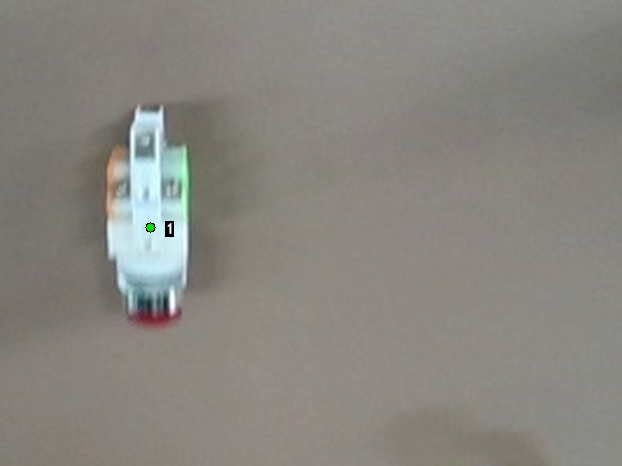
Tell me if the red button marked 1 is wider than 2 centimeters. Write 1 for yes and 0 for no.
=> 1
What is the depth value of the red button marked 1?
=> Roughly 33.4 centimeters.
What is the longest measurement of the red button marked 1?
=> close to 8.4 centimeters
